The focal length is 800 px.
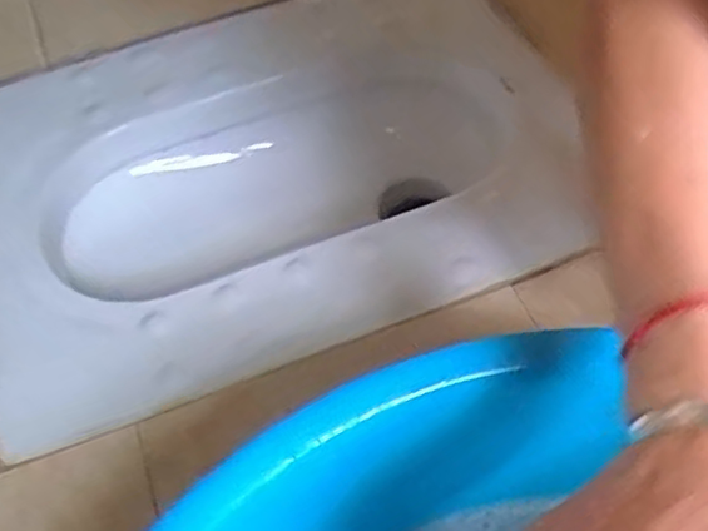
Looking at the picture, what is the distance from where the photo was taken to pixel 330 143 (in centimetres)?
85.4

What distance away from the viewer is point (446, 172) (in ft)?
2.907

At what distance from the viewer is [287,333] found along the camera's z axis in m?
0.612

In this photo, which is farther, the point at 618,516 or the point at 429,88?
the point at 429,88

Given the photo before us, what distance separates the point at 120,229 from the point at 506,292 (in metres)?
0.394

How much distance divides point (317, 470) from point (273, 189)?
503mm

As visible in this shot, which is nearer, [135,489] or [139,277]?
[135,489]

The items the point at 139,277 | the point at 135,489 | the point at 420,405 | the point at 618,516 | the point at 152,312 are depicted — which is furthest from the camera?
the point at 139,277

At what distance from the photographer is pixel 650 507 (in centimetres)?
23.2

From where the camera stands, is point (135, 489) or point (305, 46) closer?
point (135, 489)

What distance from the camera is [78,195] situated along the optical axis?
0.783 metres

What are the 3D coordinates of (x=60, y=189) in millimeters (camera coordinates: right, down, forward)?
(-271, -70, 778)

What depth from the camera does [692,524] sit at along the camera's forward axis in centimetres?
22.1

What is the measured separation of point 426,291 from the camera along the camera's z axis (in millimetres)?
631

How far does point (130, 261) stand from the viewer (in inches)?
31.95

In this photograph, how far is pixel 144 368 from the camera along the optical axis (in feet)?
2.010

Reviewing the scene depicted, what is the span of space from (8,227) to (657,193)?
24.34 inches

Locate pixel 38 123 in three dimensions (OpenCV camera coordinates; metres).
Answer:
(-0.286, -0.129, 0.768)

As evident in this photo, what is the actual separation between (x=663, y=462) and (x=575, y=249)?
1.328 feet

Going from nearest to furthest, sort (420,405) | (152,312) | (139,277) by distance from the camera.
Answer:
1. (420,405)
2. (152,312)
3. (139,277)

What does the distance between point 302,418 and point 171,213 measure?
0.485 metres

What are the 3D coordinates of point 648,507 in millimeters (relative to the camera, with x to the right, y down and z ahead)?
(89, 74, 232)

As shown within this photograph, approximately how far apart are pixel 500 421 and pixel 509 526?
0.080 metres
